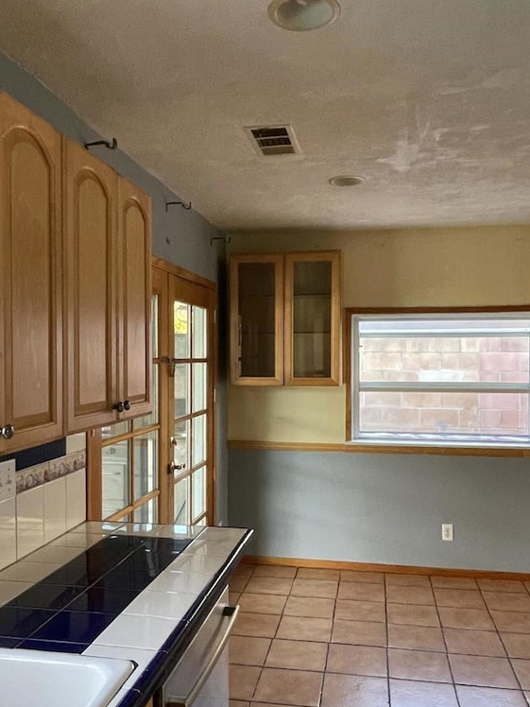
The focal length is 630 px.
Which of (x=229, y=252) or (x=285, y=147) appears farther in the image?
(x=229, y=252)

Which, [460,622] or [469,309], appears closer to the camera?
[460,622]

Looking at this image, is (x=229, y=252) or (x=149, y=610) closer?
(x=149, y=610)

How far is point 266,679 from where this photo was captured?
2.82 meters

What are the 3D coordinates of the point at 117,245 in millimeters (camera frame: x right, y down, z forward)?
(-446, -327, 1900)

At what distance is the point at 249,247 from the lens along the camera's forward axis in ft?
14.2

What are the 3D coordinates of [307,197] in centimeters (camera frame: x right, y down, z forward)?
(23, -83, 337)

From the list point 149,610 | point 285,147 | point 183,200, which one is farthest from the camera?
point 183,200

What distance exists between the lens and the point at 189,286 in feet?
11.7

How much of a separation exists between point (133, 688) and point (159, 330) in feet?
6.91

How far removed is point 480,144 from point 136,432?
6.29 ft

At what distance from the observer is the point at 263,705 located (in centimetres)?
261

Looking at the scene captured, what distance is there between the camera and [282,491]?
4355 millimetres

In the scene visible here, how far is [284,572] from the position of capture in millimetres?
4233

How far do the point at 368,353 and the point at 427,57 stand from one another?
2.77 meters

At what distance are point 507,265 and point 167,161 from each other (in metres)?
2.43

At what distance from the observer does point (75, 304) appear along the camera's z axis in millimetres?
1625

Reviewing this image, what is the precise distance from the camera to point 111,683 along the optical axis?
3.79 ft

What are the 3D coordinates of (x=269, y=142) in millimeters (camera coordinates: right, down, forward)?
(18, -835, 2499)

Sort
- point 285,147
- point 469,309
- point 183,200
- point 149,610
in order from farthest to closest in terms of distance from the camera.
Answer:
point 469,309 > point 183,200 > point 285,147 > point 149,610

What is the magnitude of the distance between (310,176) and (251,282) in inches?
48.7

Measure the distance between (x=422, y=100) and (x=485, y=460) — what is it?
2691 mm

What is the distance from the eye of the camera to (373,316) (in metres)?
4.32
